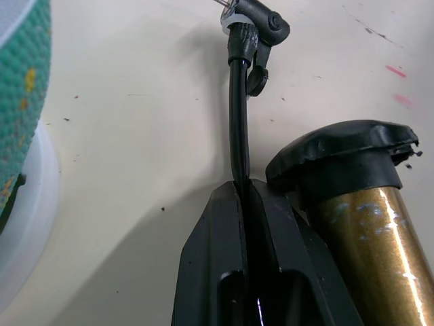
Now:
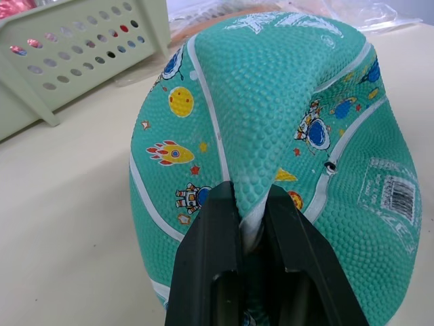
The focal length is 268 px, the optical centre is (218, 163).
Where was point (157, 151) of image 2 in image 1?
out of view
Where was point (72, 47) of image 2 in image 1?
out of view
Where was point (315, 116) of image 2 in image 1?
out of view
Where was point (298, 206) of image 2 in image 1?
moved
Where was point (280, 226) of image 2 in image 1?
on the gripper
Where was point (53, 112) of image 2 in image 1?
out of view
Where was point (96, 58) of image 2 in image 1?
out of view
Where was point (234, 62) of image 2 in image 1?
out of view
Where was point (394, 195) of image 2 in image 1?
out of view
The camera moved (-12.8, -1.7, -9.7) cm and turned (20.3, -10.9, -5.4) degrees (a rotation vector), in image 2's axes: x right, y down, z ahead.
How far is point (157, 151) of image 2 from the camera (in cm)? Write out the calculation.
Same point in image 1: out of view, so can't triangulate
Estimated depth ≈ 12.8 cm
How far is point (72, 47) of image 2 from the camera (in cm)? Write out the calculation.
Same point in image 1: out of view, so can't triangulate
Estimated depth ≈ 30.3 cm
